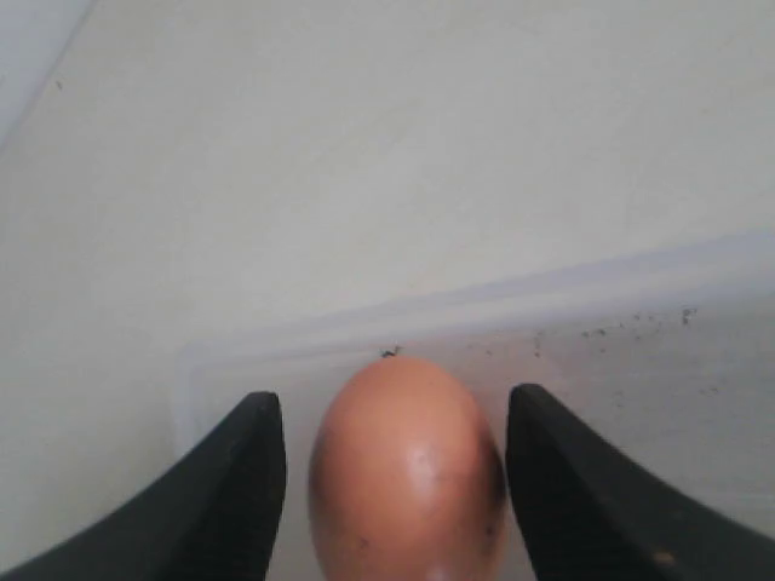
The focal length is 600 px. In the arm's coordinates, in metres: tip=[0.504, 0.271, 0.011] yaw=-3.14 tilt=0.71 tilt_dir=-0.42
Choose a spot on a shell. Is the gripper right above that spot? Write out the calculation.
Shell: at (405, 484)
Where the gripper would land: (393, 434)
Error right in the picture ~ 0.011 m
Error up in the picture ~ -0.003 m
Picture right, in the arm's axes = (cos(yaw), sin(yaw)) = (cos(-3.14), sin(-3.14)) = (-1.000, -0.002)
Picture up, in the arm's axes = (-sin(yaw), cos(yaw)) = (0.002, -1.000)
Move = error right * picture right + error up * picture up = 0.011 * (-1.000, -0.002) + (-0.003) * (0.002, -1.000) = (-0.011, 0.003) m
New position = tip + move = (0.504, 0.271) + (-0.011, 0.003) = (0.493, 0.274) m
Length of the move = sqrt((-0.011)**2 + 0.003**2) = 0.011 m
Lined up (within 0.02 m)? 0.011 < 0.02, so yes
